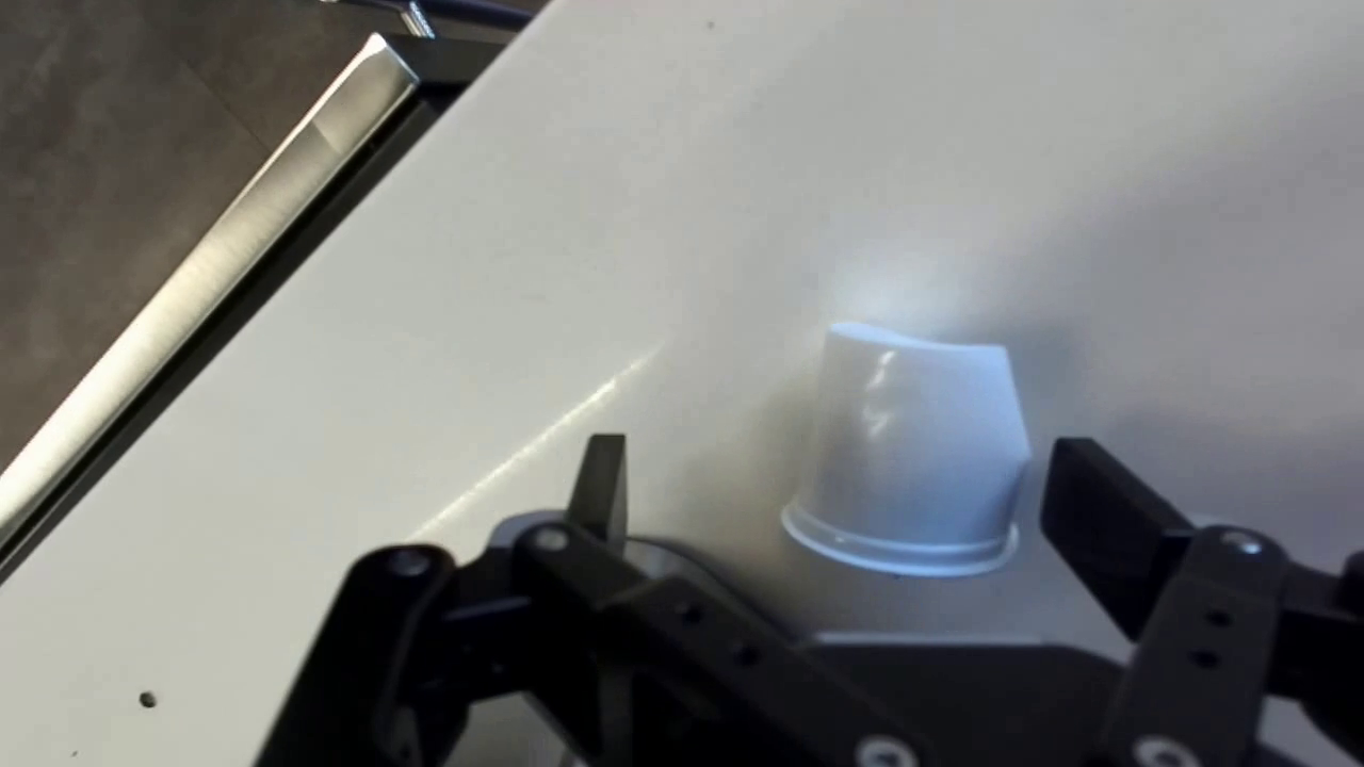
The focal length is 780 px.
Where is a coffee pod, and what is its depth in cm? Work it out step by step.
Pixel: (911, 446)
Edges: (891, 573), (931, 342)
Span in pixels = sqrt((931 - 891)^2 + (573 - 342)^2) = 234 px
Real span: about 5.0 cm
Depth = focal length * real span / span in pixels = 780 * 5.0 / 234 = 16.7 cm
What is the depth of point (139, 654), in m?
0.27
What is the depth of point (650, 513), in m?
0.22
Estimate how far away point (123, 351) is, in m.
0.29
